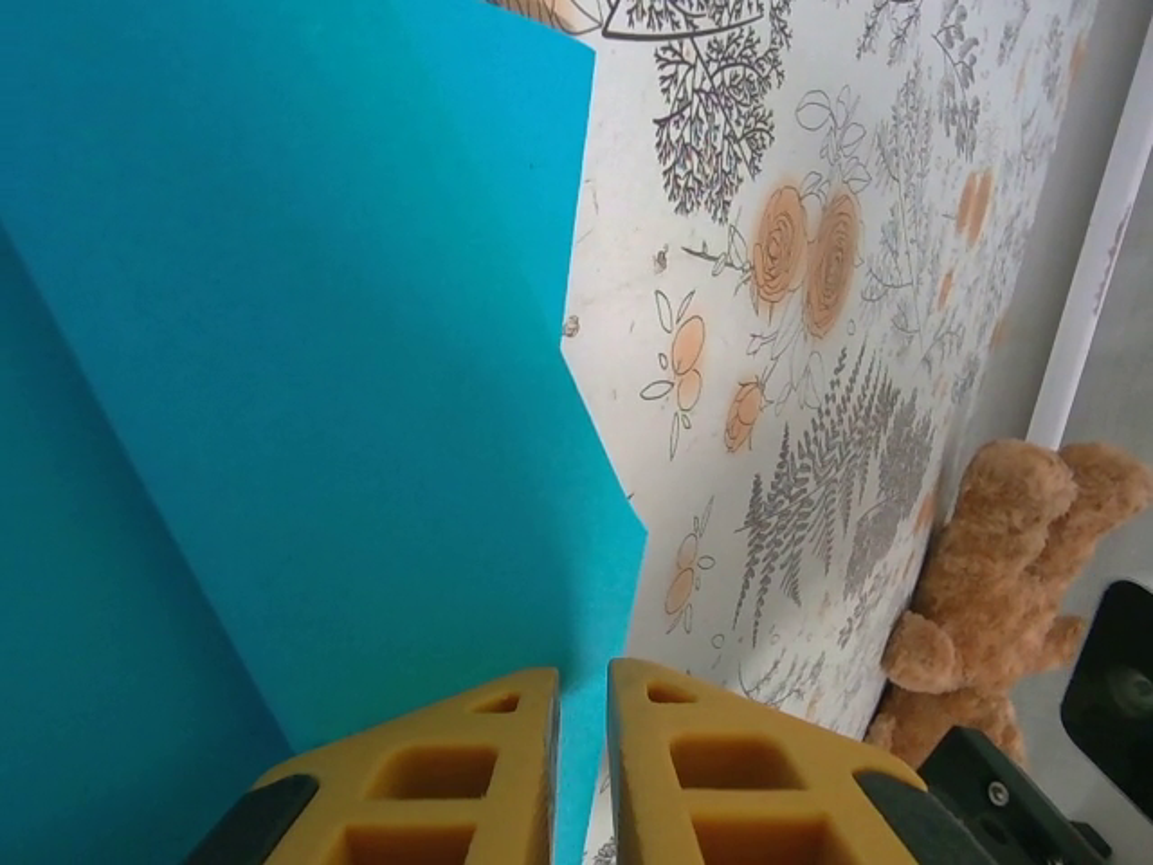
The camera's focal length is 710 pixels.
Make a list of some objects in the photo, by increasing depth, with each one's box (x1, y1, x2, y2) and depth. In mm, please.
- blue paper folder: [0, 0, 643, 863], 70 mm
- brown teddy bear: [867, 440, 1153, 768], 509 mm

